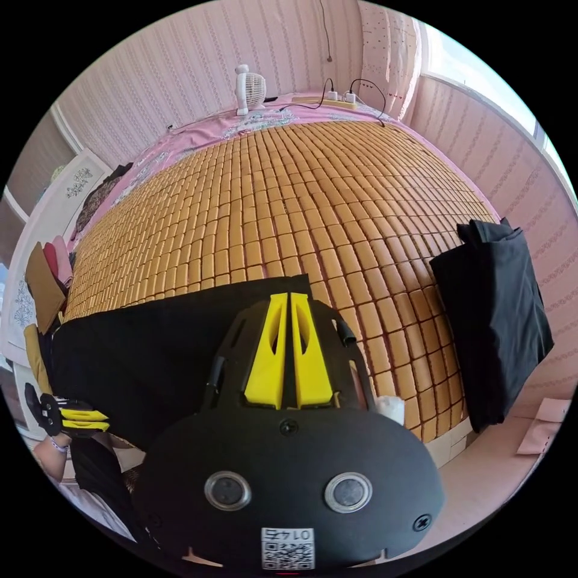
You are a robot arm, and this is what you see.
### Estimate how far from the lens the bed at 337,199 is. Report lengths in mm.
240 mm from the camera.

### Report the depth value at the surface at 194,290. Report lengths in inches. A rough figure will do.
The surface at 194,290 sits about 9 in away.

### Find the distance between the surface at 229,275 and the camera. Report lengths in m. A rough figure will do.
It's roughly 0.22 m from the lens.

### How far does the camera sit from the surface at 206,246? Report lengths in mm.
Its depth is about 243 mm.

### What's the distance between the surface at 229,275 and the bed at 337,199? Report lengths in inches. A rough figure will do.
Close to 8 in.

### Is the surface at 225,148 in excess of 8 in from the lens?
Yes.

